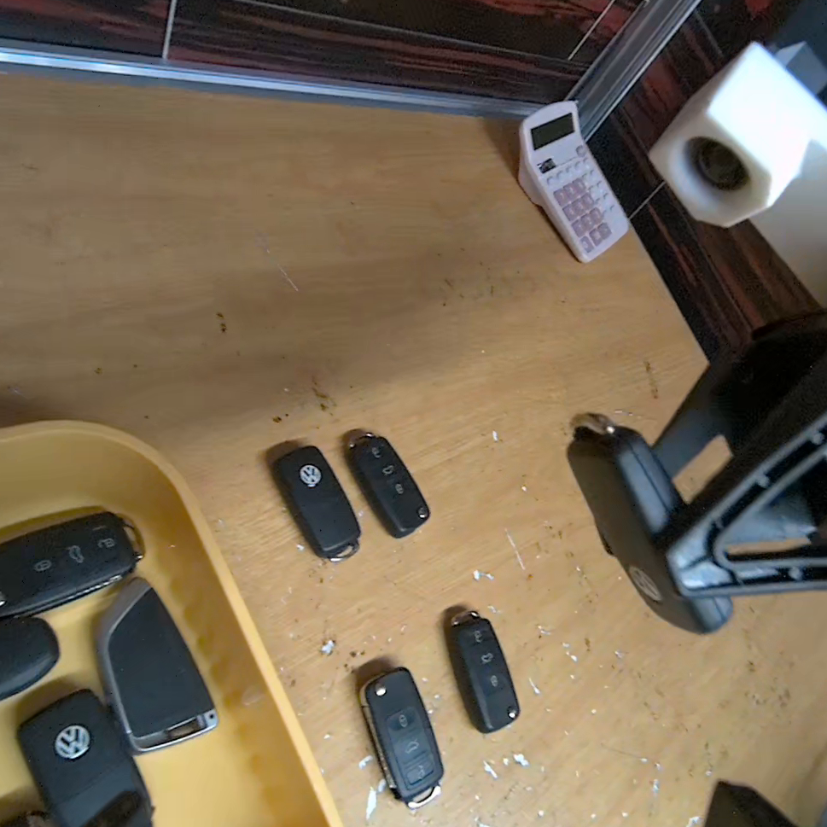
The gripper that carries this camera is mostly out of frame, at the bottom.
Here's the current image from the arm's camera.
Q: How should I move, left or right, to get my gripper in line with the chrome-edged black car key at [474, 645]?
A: right
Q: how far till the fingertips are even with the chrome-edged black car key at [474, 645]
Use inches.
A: 8.9
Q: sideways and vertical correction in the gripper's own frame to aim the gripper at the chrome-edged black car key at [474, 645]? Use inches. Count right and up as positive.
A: (1.3, -6.4)
